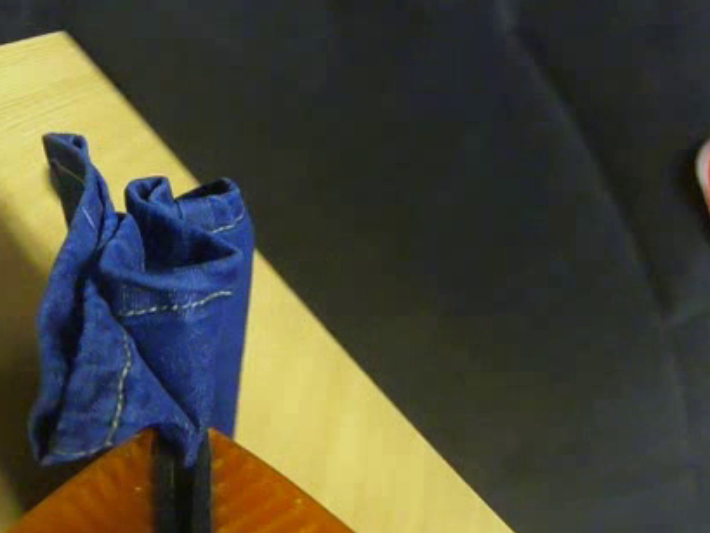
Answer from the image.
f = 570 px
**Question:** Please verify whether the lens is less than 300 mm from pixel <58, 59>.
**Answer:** No.

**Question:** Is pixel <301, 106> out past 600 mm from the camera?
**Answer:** No.

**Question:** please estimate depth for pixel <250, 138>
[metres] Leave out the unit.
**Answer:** 0.517

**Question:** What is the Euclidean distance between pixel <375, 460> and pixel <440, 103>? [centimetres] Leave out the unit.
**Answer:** 42.9

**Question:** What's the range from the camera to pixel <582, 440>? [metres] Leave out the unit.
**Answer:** 0.661

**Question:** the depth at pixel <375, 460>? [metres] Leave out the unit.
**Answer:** 0.600

